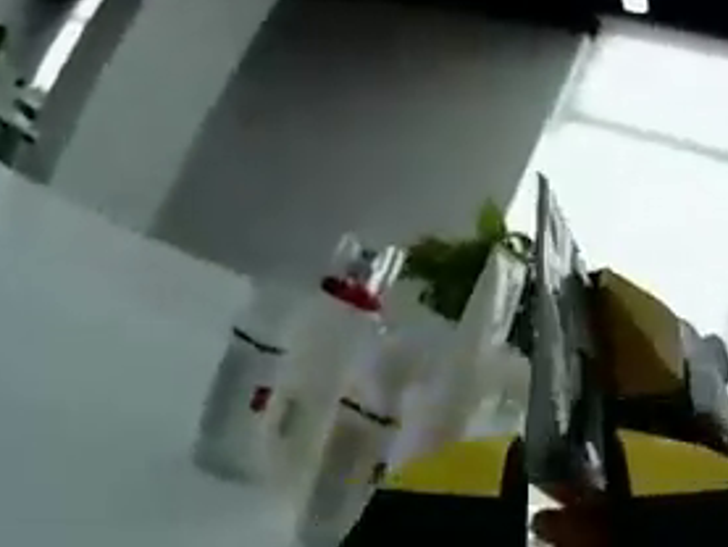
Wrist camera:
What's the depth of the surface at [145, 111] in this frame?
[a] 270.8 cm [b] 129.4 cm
a
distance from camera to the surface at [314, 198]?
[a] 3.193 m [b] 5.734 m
a
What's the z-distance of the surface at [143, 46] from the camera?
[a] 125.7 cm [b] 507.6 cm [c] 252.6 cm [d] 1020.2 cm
c
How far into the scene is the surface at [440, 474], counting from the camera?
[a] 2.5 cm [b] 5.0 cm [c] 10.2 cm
c
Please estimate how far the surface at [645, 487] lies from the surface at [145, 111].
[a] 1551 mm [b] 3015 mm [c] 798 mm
b
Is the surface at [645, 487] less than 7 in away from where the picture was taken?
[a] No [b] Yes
b
